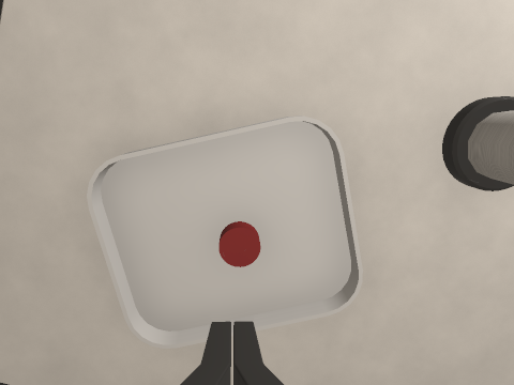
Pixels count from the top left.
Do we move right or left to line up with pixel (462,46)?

To reach pixel (462,46), the hand has to go right.

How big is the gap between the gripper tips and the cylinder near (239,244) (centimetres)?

The gap between the jaw tips and the cylinder near (239,244) is about 20.2 centimetres.

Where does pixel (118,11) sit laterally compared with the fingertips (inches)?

Measured left/right from the fingertips, pixel (118,11) sits 4.1 inches left.

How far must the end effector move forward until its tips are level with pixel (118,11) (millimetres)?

In the pointing direction, the distance still to close between the jaws and pixel (118,11) is 213 millimetres.

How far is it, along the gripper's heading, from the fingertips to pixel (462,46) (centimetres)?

Along the gripper's pointing direction, pixel (462,46) lies ahead of the fingertips by 21.2 centimetres.

